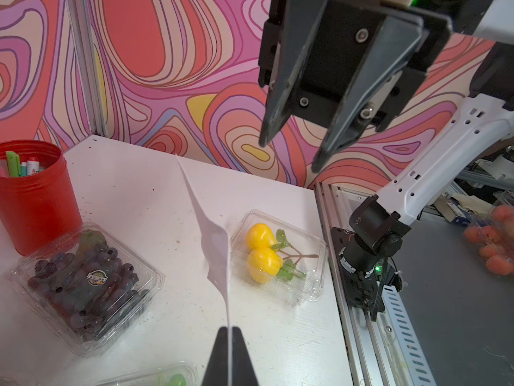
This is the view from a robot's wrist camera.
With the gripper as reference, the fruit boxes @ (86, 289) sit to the left.
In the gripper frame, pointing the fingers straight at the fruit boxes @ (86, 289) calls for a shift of 18.6 cm left and 14.3 cm down.
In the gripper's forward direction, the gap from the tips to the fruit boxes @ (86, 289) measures 17.0 cm.
